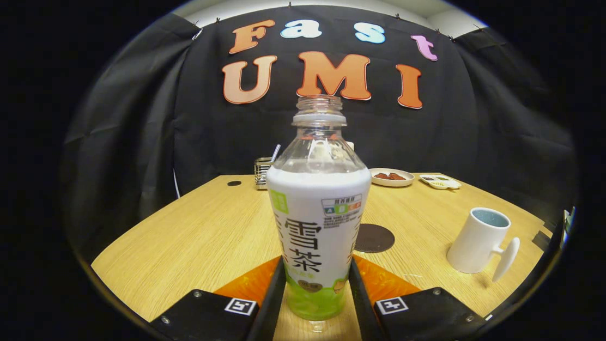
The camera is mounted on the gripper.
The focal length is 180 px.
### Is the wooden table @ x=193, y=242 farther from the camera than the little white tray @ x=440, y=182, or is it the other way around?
the little white tray

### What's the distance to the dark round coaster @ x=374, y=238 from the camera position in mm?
268mm

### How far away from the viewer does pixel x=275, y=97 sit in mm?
744mm

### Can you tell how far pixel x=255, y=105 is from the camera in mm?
759mm

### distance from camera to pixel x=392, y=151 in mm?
775mm

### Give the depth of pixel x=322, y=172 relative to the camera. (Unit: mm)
80mm

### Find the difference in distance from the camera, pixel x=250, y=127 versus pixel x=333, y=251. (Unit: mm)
697mm

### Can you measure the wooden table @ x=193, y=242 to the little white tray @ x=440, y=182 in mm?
772mm

